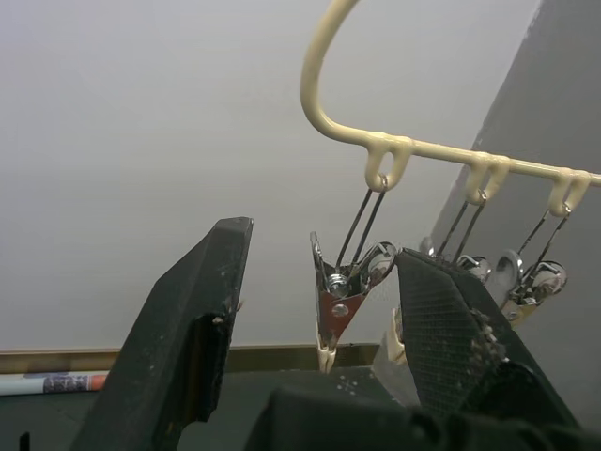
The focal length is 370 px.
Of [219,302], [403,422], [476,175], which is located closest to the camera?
[403,422]

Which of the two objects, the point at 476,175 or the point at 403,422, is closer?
the point at 403,422

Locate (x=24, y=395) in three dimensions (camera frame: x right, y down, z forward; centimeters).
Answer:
(-63.9, 40.2, 83.9)

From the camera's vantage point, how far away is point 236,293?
0.227 ft

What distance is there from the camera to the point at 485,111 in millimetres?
917

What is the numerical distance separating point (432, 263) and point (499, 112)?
36.63 inches

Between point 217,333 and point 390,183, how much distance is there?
0.134 m

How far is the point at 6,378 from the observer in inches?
31.67

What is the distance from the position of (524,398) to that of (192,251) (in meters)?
0.068

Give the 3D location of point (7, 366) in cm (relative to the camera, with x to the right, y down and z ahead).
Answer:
(-65.1, 32.2, 80.4)

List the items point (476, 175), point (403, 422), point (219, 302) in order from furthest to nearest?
point (476, 175) > point (219, 302) > point (403, 422)

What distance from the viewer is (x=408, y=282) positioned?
0.100m

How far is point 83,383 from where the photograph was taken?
2.821 feet

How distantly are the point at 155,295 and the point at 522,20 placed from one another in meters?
1.045

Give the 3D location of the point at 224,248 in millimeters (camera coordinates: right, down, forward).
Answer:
(-16, 5, 78)

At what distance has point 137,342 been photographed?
0.200 feet

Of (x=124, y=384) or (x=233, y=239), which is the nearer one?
(x=124, y=384)

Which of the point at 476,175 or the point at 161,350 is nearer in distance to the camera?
the point at 161,350

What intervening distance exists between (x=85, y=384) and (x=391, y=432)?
3.408ft

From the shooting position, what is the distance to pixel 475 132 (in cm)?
93.3

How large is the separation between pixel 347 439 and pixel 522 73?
97.8 cm

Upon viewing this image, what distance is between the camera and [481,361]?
0.064 meters

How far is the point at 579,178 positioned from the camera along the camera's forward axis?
0.740ft
